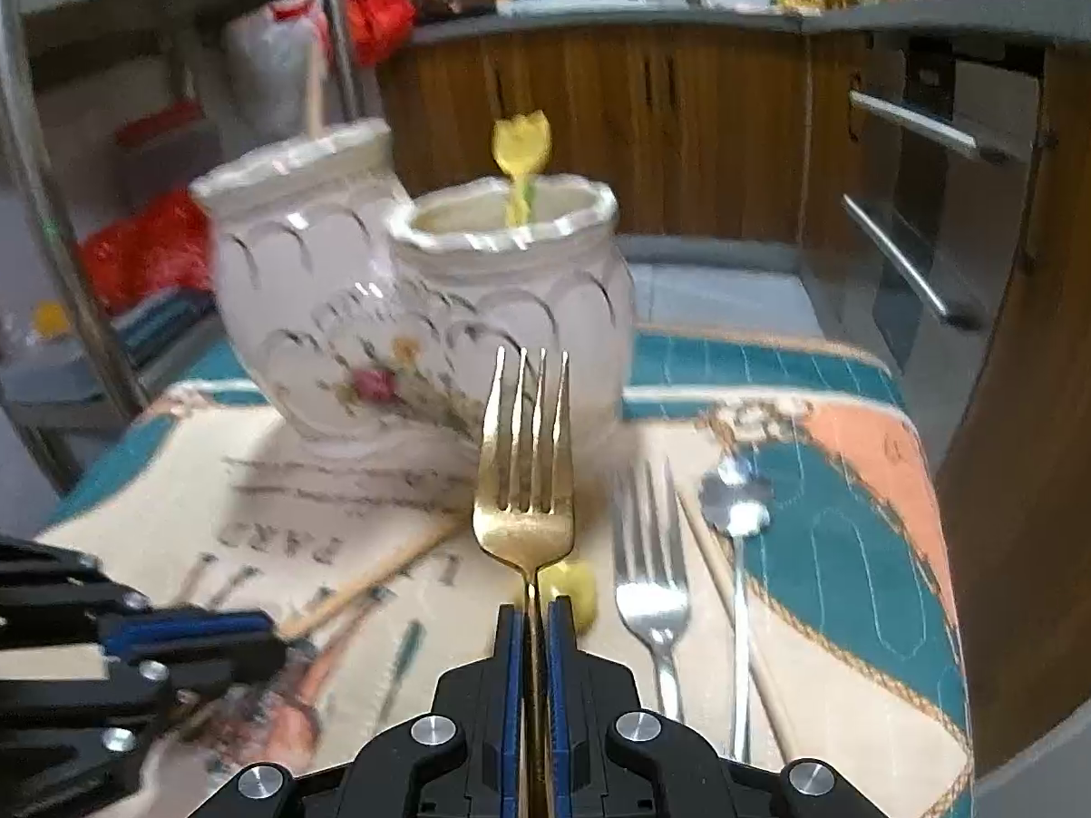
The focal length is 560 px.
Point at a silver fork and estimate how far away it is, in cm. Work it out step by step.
Position in the image: (654, 606)
Edge pixels: (616, 597), (688, 590)
Size in the image = √((688 − 616)² + (597 − 590)²) = 72 px
Physical size ≈ 2.4 cm
Depth = focal length × physical size / size in the image = 560 × 2.4 / 72 = 18.7 cm
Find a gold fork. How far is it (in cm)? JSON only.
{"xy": [523, 520], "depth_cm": 14.5}
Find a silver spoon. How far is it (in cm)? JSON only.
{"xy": [735, 491], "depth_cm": 19.7}
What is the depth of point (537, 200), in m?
0.203
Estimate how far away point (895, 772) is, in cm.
11.6
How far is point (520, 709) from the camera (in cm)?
8.5
